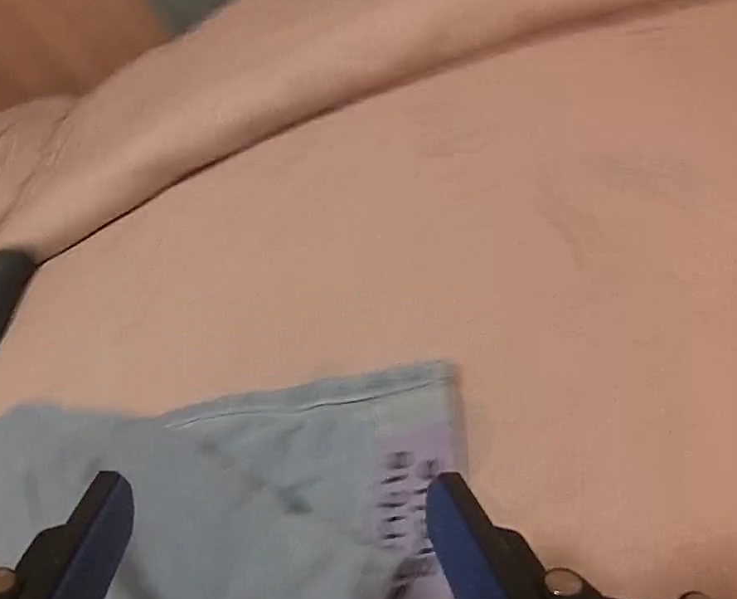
1. is the spot at (541, 588) nearer to camera compared to the spot at (75, 104)
True or false?
True.
2. is the spot at (618, 131) nearer to camera compared to the spot at (50, 142)
True or false?
True.
3. is the spot at (663, 589) nearer to camera compared to the spot at (645, 203)
True or false?
True.
